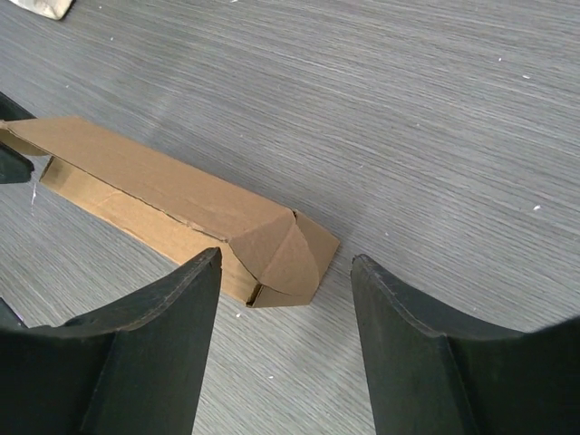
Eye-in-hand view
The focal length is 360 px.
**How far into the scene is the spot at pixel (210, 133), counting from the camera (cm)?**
Approx. 31.1 cm.

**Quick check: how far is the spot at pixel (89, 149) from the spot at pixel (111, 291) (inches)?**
Approx. 6.3 in.

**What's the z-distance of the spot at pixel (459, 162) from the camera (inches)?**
Approx. 9.3 in.

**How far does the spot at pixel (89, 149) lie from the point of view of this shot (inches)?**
Approx. 7.6 in.

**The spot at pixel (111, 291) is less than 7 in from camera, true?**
No.

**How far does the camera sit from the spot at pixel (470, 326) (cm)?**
Approx. 7.3 cm.

